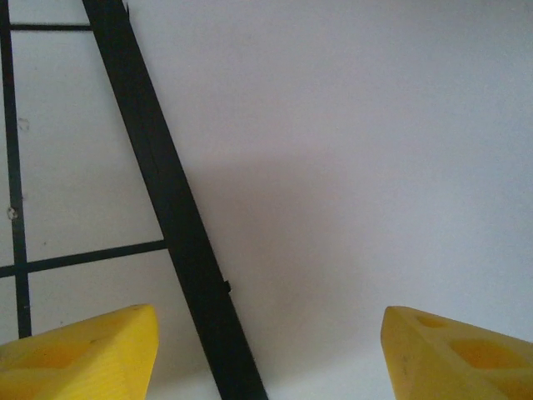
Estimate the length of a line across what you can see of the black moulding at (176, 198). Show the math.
Real size ≈ 1.6 cm
Endpoints: (154, 207), (191, 194)
Size in the image = √((191 − 154)² + (207 − 194)²) = 39 px
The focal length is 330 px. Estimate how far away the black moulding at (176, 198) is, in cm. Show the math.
Distance from the camera = focal length × real size ÷ size in the image = 330 × 1.6 ÷ 39 = 13.5 cm
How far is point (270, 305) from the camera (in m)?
0.135
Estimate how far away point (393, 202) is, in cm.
16.1
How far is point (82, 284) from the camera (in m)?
0.120
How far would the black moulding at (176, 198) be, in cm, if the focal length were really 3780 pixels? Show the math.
Distance from the camera = focal length × real size ÷ size in the image = 3780 × 1.6 ÷ 39 = 155.1 cm
